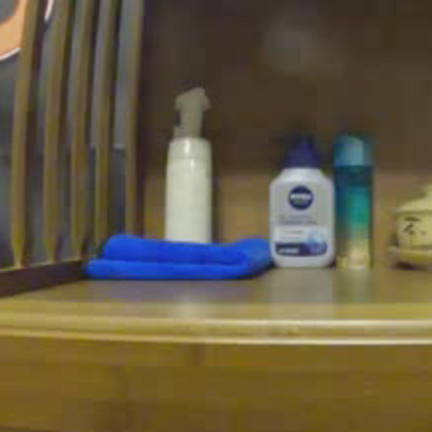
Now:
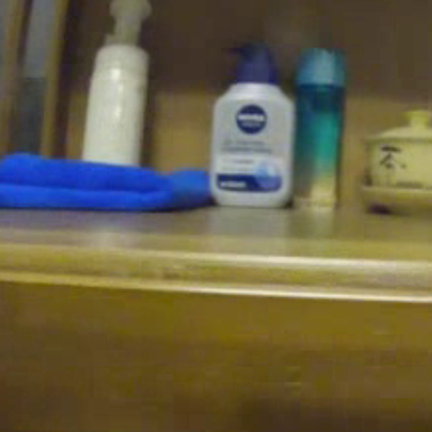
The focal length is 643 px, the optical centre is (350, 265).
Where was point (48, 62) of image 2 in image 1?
[127, 151]
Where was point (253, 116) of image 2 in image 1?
[302, 195]
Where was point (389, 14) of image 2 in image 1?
[404, 101]
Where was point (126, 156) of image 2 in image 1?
[201, 231]
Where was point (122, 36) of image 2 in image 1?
[188, 129]
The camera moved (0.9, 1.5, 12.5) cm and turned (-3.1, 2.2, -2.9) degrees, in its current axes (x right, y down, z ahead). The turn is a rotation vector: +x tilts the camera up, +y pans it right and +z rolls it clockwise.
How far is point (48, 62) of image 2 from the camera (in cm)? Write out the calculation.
Same point in image 1: (127, 151)
Lens distortion: too large to triangulate
Depth ≈ 45.7 cm
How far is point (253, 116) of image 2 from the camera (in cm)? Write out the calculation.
Same point in image 1: (302, 195)
Lens distortion: too large to triangulate
Depth ≈ 44.5 cm
